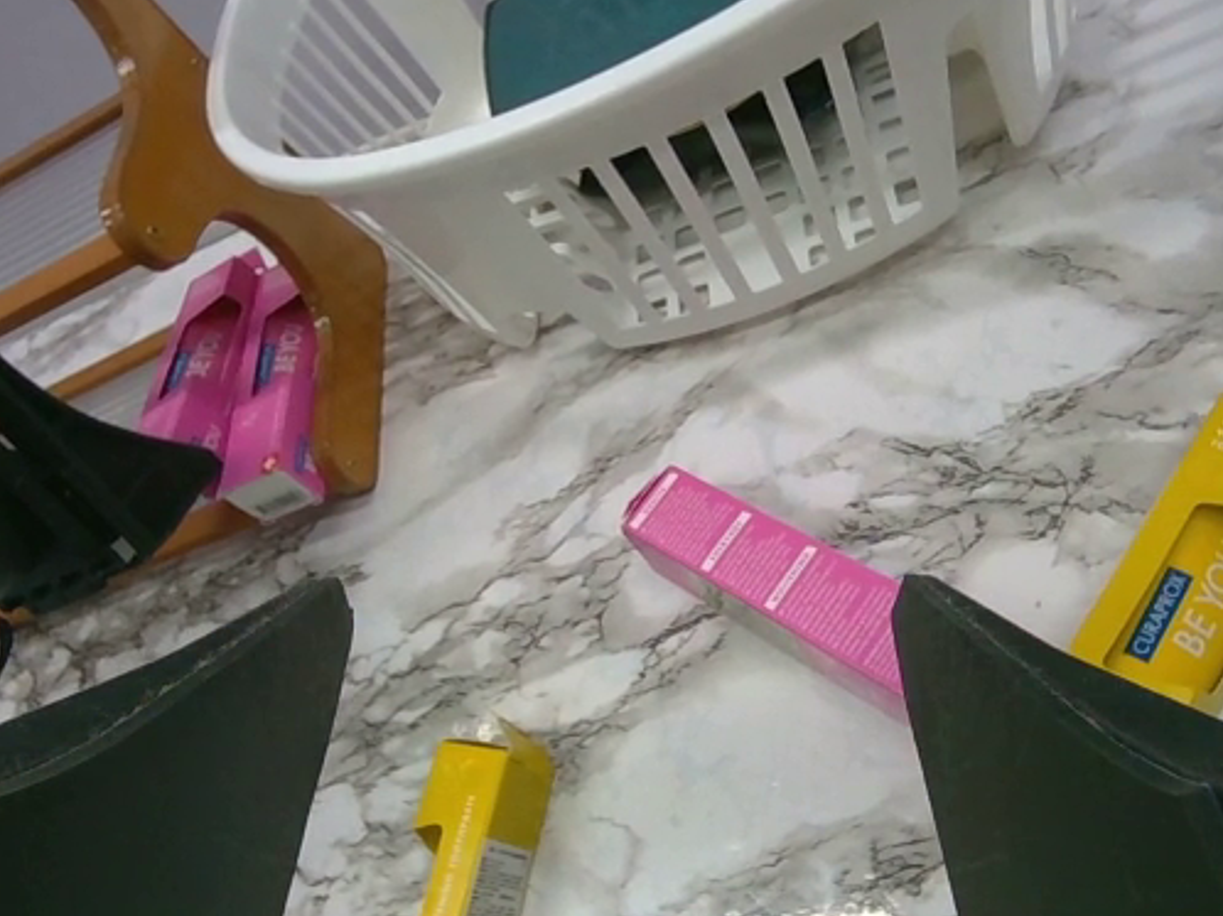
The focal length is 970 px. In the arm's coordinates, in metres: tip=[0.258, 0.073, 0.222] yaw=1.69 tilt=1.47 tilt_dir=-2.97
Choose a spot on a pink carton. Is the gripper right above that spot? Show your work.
Pink carton: at (273, 482)
Where the gripper would land: (912, 866)
Error right in the image ≈ -0.261 m
Error up in the image ≈ 0.185 m
Image right, in the arm's axes = (cos(yaw), sin(yaw)) = (cos(1.69), sin(1.69)) = (-0.119, 0.993)
Image up, in the arm's axes = (-sin(yaw), cos(yaw)) = (-0.993, -0.119)
Move = error right · image right + error up · image up = -0.261 · (-0.119, 0.993) + 0.185 · (-0.993, -0.119) = (-0.153, -0.281) m
Goal = tip + move = (0.258, 0.073) + (-0.153, -0.281) = (0.105, -0.208) m
Length of the move = √((-0.153)² + (-0.281)²) = 0.320 m
Lined up (within 0.02 m)? 0.320 ≥ 0.02, so no
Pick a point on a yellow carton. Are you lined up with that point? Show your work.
Yellow carton: at (1197, 593)
Where the gripper would land: (912, 866)
Error right in the image ≈ 0.101 m
Error up in the image ≈ 0.063 m
Image right, in the arm's axes = (cos(yaw), sin(yaw)) = (cos(1.69), sin(1.69)) = (-0.119, 0.993)
Image up, in the arm's axes = (-sin(yaw), cos(yaw)) = (-0.993, -0.119)
Move = error right · image right + error up · image up = 0.101 · (-0.119, 0.993) + 0.063 · (-0.993, -0.119) = (-0.075, 0.093) m
Goal = tip + move = (0.258, 0.073) + (-0.075, 0.093) = (0.183, 0.166) m
Length of the move = √((-0.075)² + 0.093²) = 0.119 m
Lined up (within 0.02 m)? 0.119 ≥ 0.02, so no
